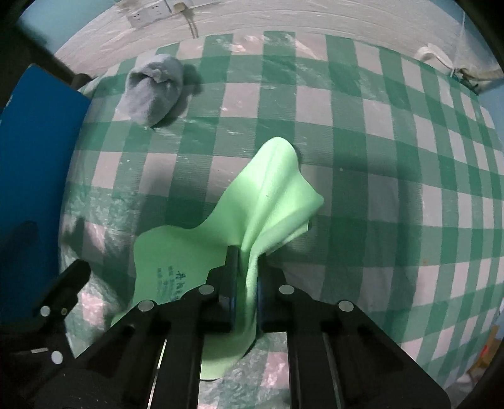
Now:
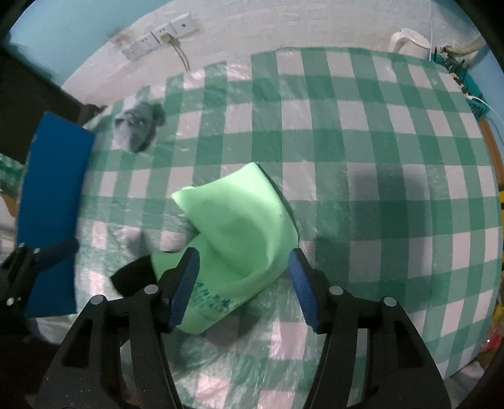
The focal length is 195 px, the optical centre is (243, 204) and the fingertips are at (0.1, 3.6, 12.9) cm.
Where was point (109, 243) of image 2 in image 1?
[108, 258]
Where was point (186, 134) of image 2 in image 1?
[237, 111]
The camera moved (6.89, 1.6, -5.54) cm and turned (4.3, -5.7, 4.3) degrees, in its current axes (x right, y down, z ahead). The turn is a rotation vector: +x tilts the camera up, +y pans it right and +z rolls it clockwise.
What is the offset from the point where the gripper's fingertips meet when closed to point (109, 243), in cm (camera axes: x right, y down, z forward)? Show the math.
Same point in image 1: (108, 258)
Lens distortion: large, but it has little effect on this depth
Without the rotation = (108, 258) rotated by (-4.3, 5.7, -4.3) degrees = (137, 279)
Shift in y = 279 − 243 = 36 px
Pixels from centre = 279 − 204 = 75 px
Depth = (focal length × move down − pixels from centre × move ahead) ÷ shift = (195 × 1.6 − 75 × (-5.54)) ÷ 36 = (312 − (-415.5)) ÷ 36 = 727.5 ÷ 36 = 20.2 cm
Right of the camera ≈ -17.2 cm
Down from the camera ≈ 5.0 cm
Offset = (right, down, depth) − fingertips = (-17.2, 5.0, 20.2) − (0.1, 3.6, 12.9) = (-17.3, 1.4, 7.3) cm
Between the fingers? no
